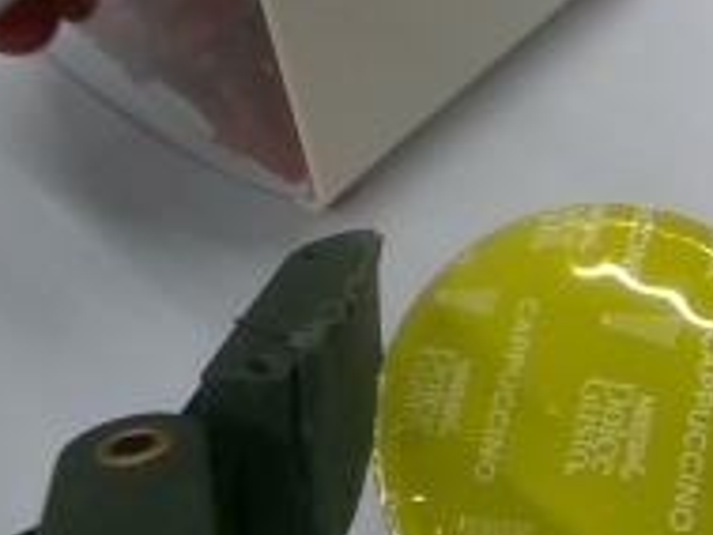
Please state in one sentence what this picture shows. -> The picture shows a dark gripper finger beside a round yellow-green Nescafé Dolce Gusto cappuccino capsule, with a partly visible package of white and clear material behind them on a pale surface.
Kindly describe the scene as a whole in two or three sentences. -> A pale, plain surface holds a round, shiny yellow-green coffee capsule with white printing on the right. A dark gripper finger with a brass-coloured ring on its mount reaches in from the lower left. At the top, an item with an off-white panel and a clear section showing reddish contents is partly in view.
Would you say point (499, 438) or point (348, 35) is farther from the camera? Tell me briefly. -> Point (348, 35), by depth.
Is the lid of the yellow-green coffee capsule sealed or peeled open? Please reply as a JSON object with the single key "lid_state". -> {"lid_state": "sealed"}
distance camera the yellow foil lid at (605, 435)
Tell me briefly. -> About 8cm.
